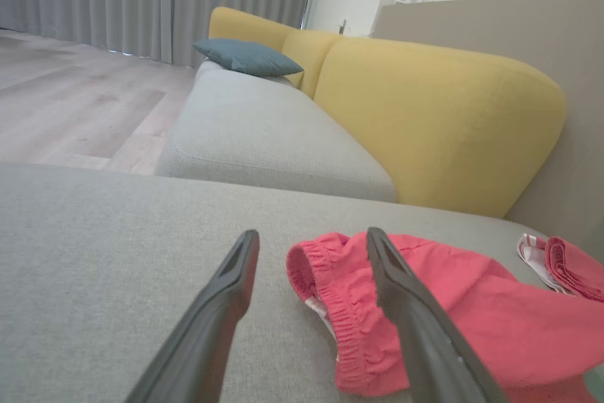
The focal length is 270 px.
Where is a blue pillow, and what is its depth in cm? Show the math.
Position in the image: (247, 57)
Opposite edges: (193, 45), (302, 69)
Size in the image = sqrt((302 - 193)^2 + (69 - 45)^2) = 112 px
True size ≈ 65.2 cm
Depth = focal length * true size / size in the image = 270 * 65.2 / 112 = 157.2 cm
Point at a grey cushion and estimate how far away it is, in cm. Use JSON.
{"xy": [255, 137], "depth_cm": 62.2}
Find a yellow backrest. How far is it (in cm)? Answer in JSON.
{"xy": [451, 112], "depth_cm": 61.9}
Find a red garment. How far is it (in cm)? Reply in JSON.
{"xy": [541, 333], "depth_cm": 20.3}
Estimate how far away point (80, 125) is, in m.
1.220
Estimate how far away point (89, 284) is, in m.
0.199
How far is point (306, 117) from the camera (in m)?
0.900
